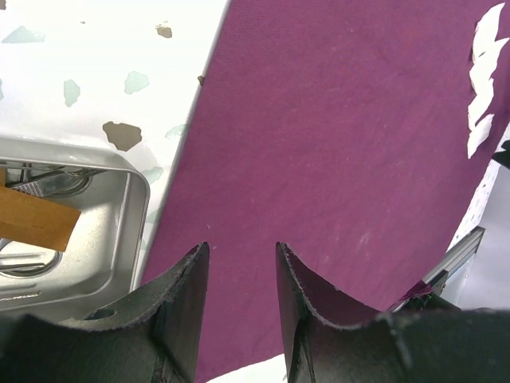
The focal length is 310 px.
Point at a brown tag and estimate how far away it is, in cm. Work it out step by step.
Location: (34, 221)
Edges: (27, 243), (40, 198)
Apparent size = √((40 − 27)² + (243 − 198)²) = 47 px
Actual size ≈ 2.1 cm
Distance = focal length × actual size ÷ apparent size = 310 × 2.1 ÷ 47 = 13.9 cm
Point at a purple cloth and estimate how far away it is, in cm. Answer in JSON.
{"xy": [327, 141], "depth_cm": 26.2}
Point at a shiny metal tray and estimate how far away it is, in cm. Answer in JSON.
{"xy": [100, 267], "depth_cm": 17.9}
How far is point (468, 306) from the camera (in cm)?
84.9
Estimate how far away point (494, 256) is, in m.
0.77
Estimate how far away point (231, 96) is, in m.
0.19
